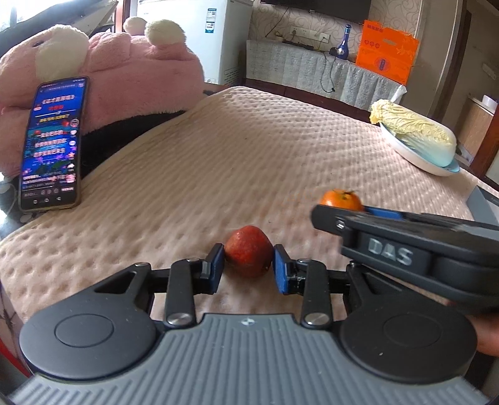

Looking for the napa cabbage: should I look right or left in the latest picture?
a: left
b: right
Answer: b: right
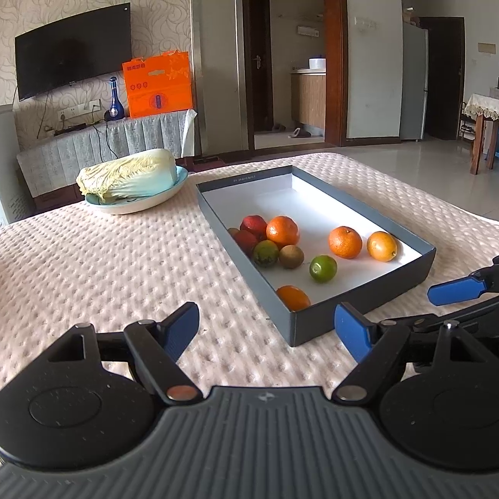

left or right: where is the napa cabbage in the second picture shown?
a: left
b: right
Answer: a: left
